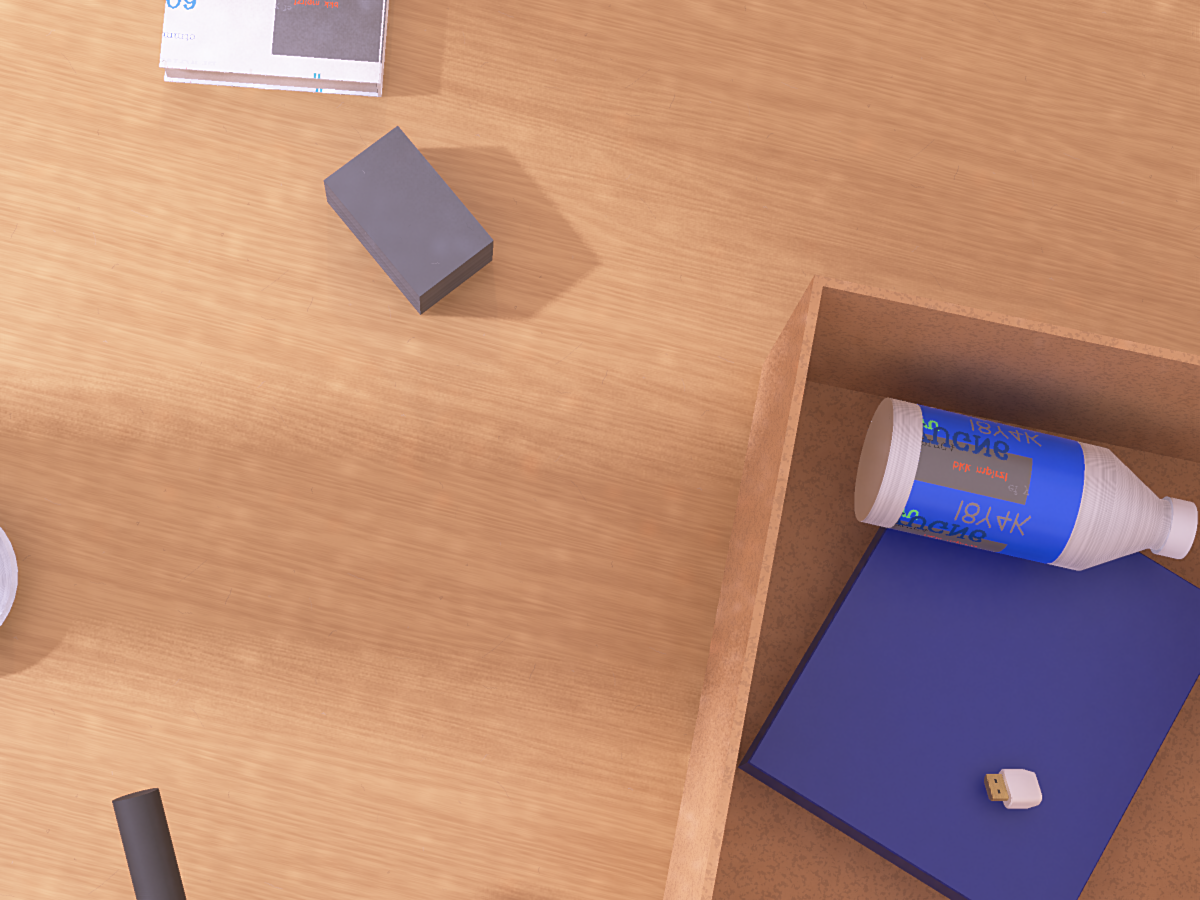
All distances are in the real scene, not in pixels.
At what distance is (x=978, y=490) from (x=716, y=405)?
172 millimetres

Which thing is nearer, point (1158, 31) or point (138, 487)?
point (138, 487)

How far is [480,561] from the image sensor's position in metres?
1.132

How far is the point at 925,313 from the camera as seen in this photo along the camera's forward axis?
1.008 metres

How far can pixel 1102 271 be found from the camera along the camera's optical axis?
1190 mm

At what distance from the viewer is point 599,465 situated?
114.7cm

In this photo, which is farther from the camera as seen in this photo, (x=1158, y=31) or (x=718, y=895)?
(x=1158, y=31)

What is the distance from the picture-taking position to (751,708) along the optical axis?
112.2cm

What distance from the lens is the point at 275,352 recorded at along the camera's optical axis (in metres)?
1.148

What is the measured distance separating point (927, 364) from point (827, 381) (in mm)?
81

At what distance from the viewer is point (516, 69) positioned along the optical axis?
119.1 cm

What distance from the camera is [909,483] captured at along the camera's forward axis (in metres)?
1.045

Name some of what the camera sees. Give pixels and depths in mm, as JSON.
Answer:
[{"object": "bottle", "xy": [1010, 490], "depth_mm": 1048}, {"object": "block", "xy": [409, 220], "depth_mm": 1131}]

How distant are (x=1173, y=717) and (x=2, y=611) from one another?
1.982ft

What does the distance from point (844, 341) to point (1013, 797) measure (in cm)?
24.4

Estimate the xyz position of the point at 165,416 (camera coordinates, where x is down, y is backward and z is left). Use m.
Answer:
(-0.018, -1.136, 0.232)

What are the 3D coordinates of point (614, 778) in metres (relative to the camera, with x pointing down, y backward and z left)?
(0.172, -1.113, -0.008)
